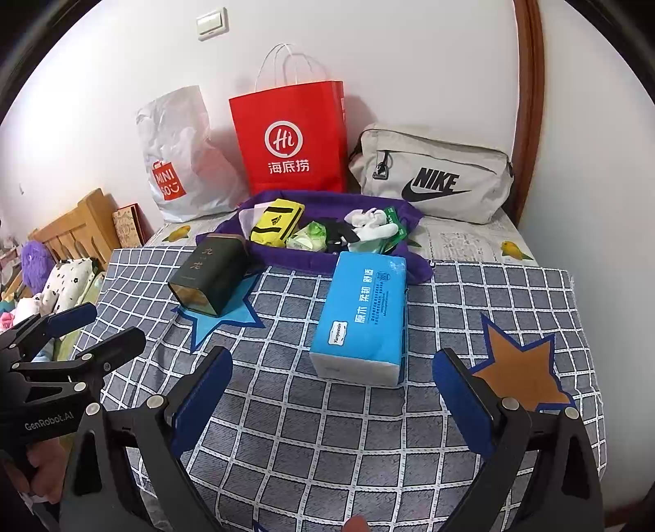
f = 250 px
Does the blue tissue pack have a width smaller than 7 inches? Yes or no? yes
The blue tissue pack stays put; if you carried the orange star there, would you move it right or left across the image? left
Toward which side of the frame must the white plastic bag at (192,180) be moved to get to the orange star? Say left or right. right
